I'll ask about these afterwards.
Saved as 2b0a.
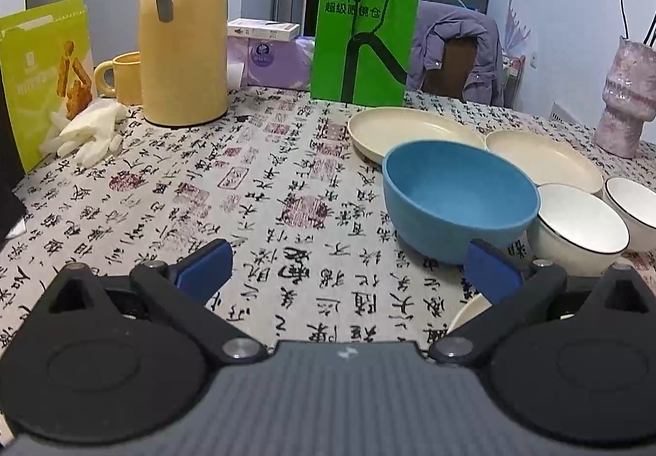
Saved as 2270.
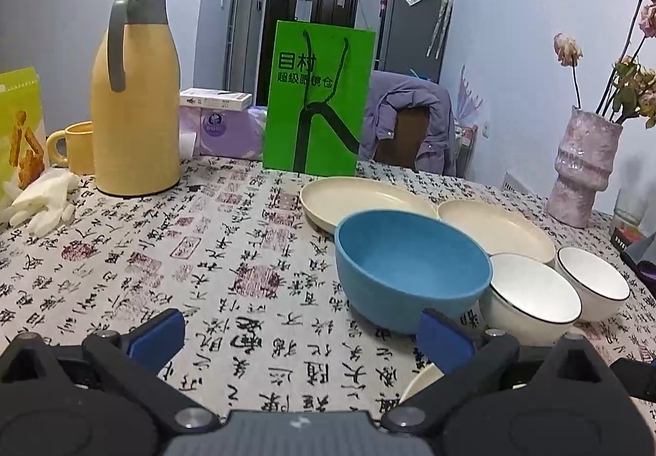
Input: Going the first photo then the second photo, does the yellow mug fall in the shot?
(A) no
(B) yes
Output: (B)
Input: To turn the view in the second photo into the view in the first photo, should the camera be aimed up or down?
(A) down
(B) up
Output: (A)
